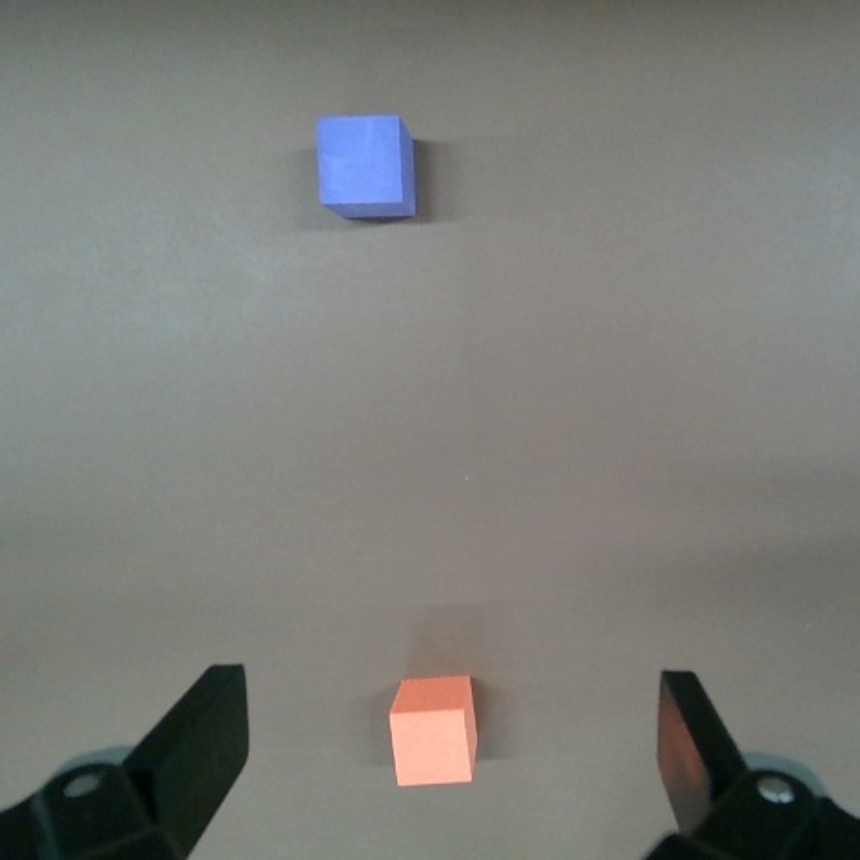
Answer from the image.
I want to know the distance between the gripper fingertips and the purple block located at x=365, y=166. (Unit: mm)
about 420 millimetres
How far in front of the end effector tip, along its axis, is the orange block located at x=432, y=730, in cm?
about 36.4 centimetres
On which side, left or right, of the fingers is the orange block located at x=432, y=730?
left
